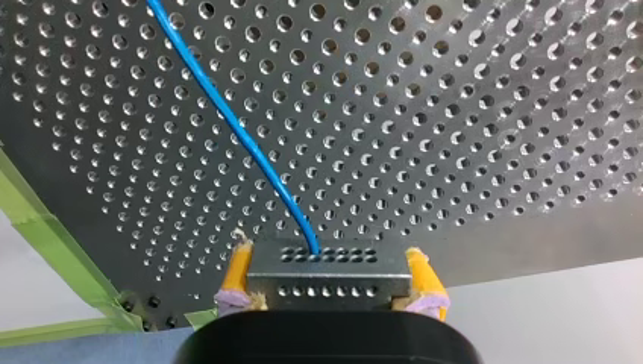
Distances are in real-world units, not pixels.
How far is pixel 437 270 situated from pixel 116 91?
0.883 feet

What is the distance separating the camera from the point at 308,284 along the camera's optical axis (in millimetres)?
118

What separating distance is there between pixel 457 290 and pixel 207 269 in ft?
0.708

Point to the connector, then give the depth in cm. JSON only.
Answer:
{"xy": [325, 278], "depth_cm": 11.7}

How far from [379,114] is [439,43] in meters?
0.054

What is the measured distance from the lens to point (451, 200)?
0.325 m

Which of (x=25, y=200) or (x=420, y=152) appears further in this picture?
(x=25, y=200)

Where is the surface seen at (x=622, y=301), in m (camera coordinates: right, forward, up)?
(0.249, 0.382, -0.089)

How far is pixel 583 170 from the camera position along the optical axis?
301 mm

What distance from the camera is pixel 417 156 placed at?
1.004ft

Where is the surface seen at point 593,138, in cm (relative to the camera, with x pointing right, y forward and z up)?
(16.9, 28.7, 3.5)

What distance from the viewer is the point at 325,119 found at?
295mm

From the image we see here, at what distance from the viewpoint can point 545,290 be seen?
38.2cm

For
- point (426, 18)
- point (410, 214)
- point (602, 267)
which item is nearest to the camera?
point (426, 18)

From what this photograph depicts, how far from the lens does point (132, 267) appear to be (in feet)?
1.316

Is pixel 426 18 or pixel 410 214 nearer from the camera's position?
pixel 426 18

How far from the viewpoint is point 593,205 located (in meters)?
0.316

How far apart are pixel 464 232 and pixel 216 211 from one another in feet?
0.621
